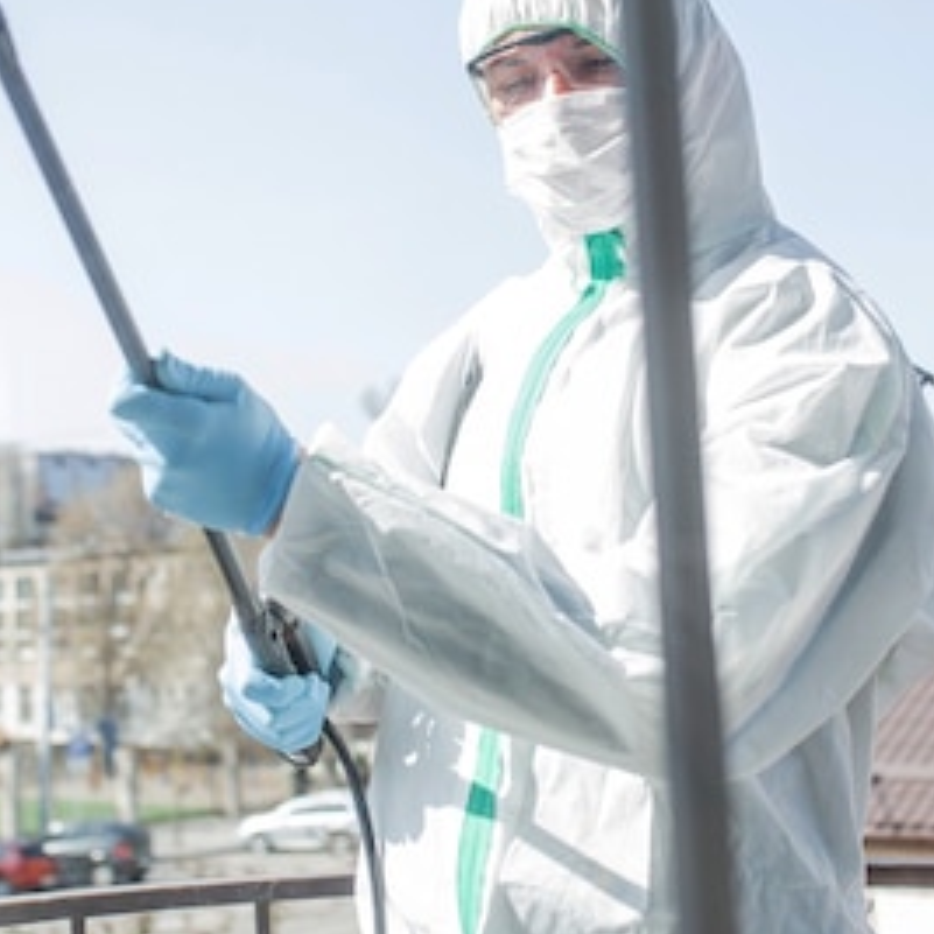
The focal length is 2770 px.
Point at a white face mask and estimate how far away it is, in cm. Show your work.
Position in the image: (571, 159)
Endpoints: (554, 96), (589, 232)
Apparent span = sqrt((589 - 554)^2 + (232 - 96)^2) = 140 px
Real span: about 13.0 cm
Distance from the camera = focal length * real span / apparent span = 2770 * 13.0 / 140 = 257.2 cm
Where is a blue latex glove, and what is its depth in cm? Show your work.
Position in the image: (208, 446)
Endpoints: (131, 379), (278, 515)
Apparent span = sqrt((278 - 131)^2 + (515 - 379)^2) = 200 px
Real span: about 16.5 cm
Distance from the camera = focal length * real span / apparent span = 2770 * 16.5 / 200 = 228.5 cm
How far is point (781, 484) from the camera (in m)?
2.240
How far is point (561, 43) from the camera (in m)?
2.572
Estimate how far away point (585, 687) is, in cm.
215.4
